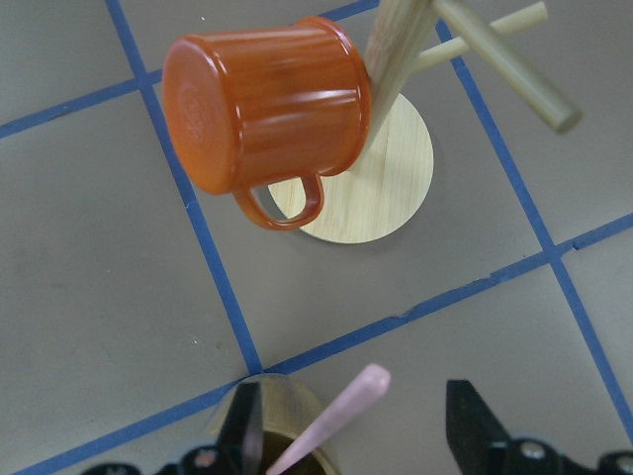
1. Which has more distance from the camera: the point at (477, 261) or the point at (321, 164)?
point at (477, 261)
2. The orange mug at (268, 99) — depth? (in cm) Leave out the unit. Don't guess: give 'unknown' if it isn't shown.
18.0
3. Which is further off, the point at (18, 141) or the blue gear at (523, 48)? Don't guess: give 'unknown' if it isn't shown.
unknown
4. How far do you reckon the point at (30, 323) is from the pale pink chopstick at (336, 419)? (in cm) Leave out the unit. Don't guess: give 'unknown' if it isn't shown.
27.5
